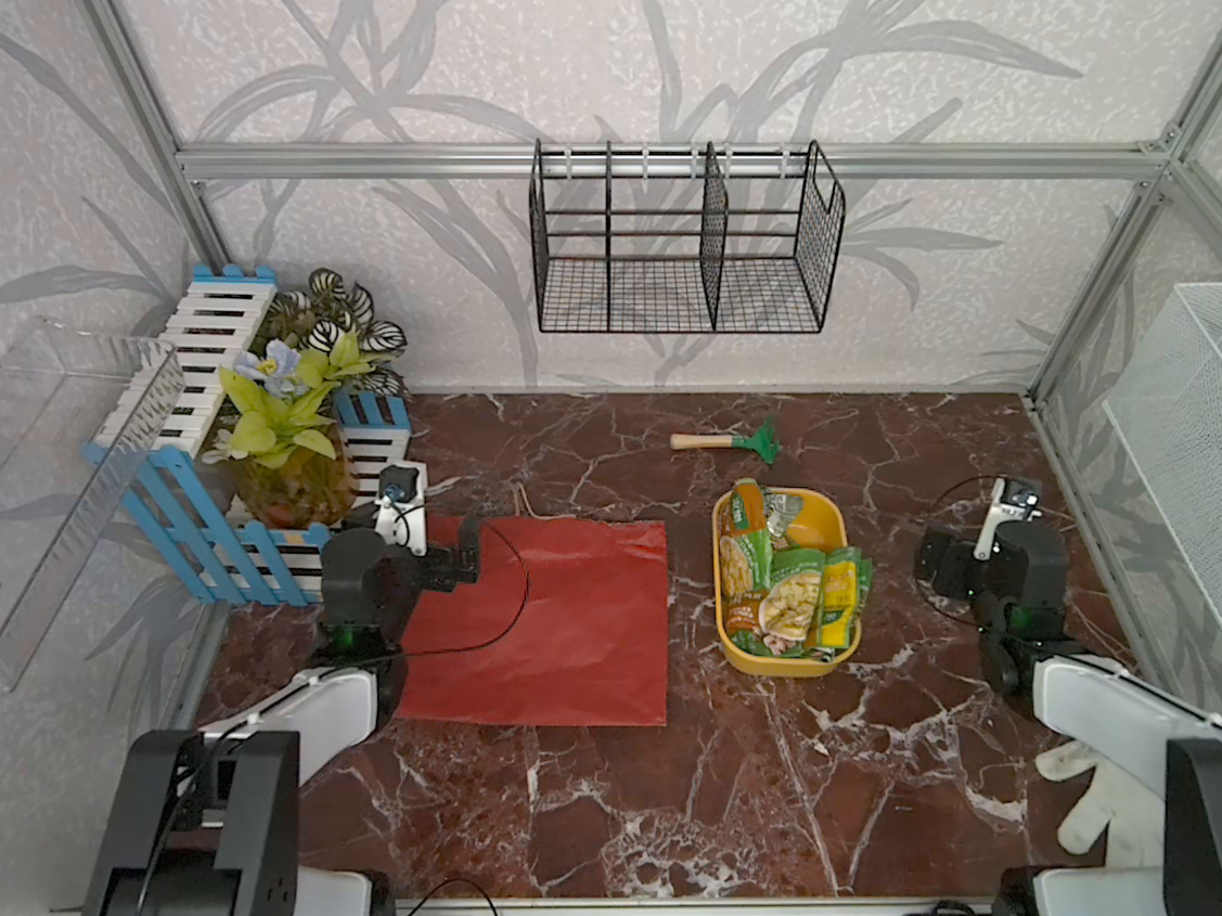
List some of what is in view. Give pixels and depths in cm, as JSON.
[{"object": "black wire basket", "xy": [626, 237], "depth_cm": 106.3}, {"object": "potted artificial plant", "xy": [291, 440], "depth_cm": 85.0}]
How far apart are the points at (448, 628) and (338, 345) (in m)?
0.35
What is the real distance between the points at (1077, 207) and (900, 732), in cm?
70.9
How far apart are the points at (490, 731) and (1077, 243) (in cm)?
98.9
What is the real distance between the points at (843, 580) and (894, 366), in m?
0.46
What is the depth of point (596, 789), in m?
0.85
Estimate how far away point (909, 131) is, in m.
0.97
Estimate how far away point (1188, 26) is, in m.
0.87
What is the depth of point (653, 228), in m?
1.07
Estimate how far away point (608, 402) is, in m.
1.23
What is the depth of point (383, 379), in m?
0.91
